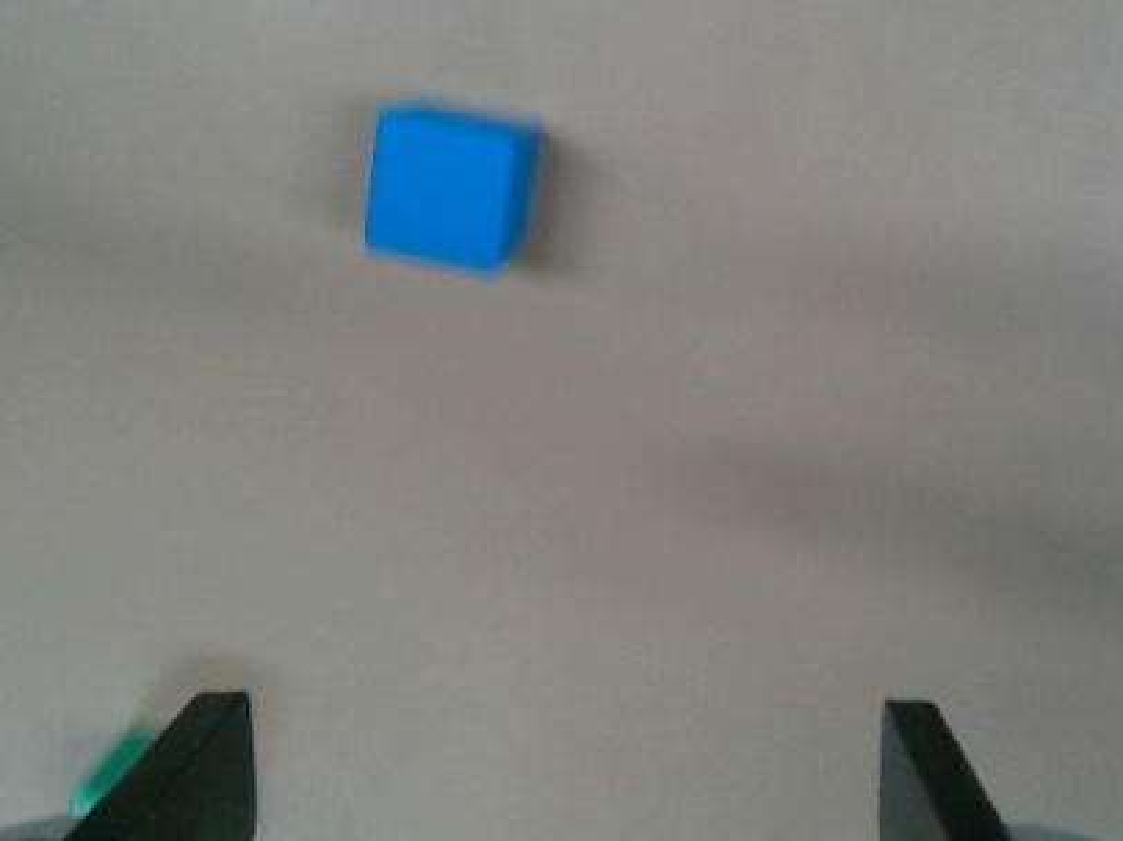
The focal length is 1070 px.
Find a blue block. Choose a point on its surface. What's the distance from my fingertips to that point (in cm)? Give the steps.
Where the fingertips would meet: at (578, 726), depth ≈ 16.4 cm
Blue block: at (449, 189), depth ≈ 36.2 cm
Ahead = object depth - fingertip depth = 36.2 - 16.4 = 19.8 cm
Right of the fingertips ≈ -5.7 cm
Down from the fingertips ≈ -10.9 cm
Distance = sqrt(ahead^2 + right^2 + down^2) = sqrt(19.8^2 + (-5.7)^2 + (-10.9)^2) = 23.3 cm
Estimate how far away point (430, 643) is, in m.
0.466
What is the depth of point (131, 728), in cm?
49.1
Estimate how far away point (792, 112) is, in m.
0.390
